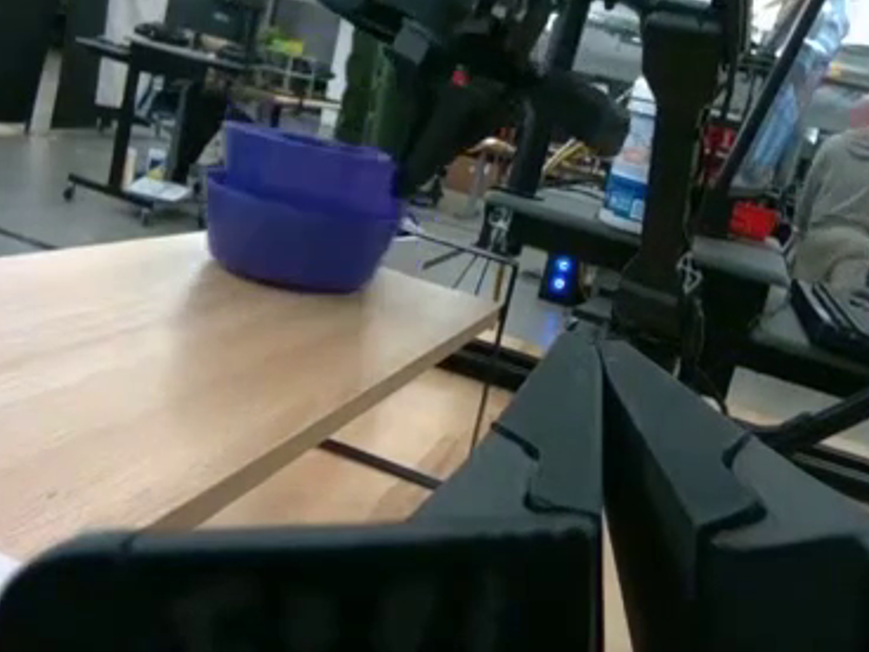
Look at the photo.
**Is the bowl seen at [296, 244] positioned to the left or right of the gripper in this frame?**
left

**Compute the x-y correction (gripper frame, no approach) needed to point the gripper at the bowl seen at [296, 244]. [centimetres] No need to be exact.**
15 to the left, then 9 down

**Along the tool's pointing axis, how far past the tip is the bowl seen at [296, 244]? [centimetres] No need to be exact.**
31

